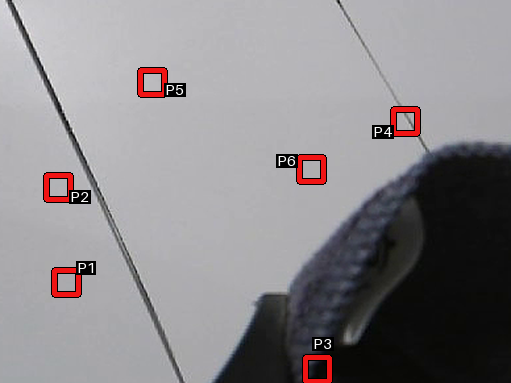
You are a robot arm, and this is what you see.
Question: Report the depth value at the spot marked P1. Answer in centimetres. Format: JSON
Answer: {"result_cm": 65.9}

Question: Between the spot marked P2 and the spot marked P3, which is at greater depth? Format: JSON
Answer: {"result": "spot marked P2"}

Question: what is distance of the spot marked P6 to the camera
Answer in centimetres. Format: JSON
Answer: {"result_cm": 70.6}

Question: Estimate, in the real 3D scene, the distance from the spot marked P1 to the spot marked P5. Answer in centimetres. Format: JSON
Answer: {"result_cm": 23.1}

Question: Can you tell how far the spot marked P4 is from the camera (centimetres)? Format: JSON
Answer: {"result_cm": 73.0}

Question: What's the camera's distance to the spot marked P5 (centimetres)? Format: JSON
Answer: {"result_cm": 72.3}

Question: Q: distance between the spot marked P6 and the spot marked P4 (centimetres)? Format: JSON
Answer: {"result_cm": 12.5}

